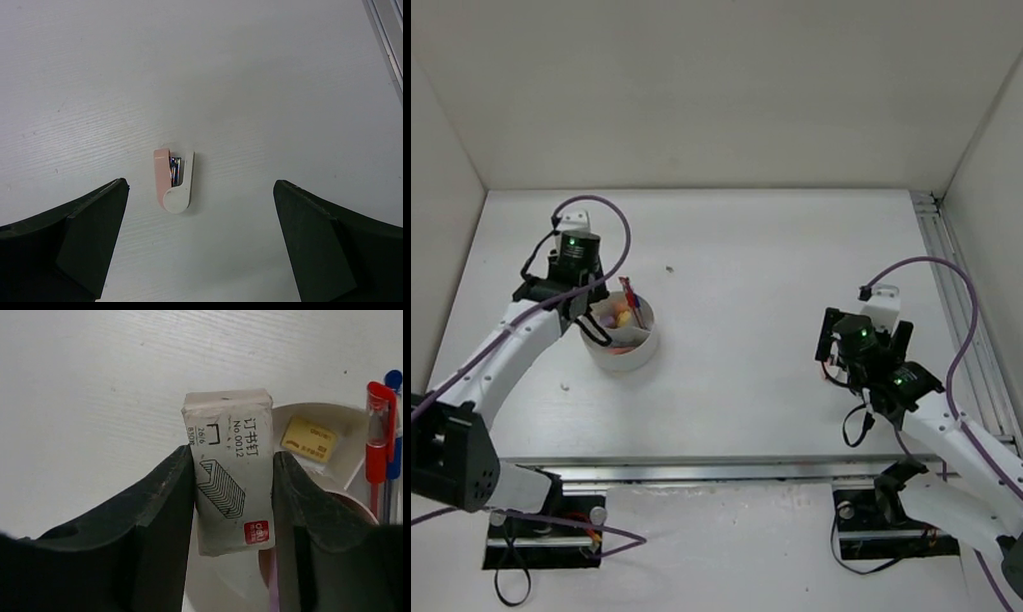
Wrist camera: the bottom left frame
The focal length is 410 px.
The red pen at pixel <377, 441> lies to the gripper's right.
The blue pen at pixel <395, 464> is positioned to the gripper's right.
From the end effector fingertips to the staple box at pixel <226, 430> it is 0.7 inches.
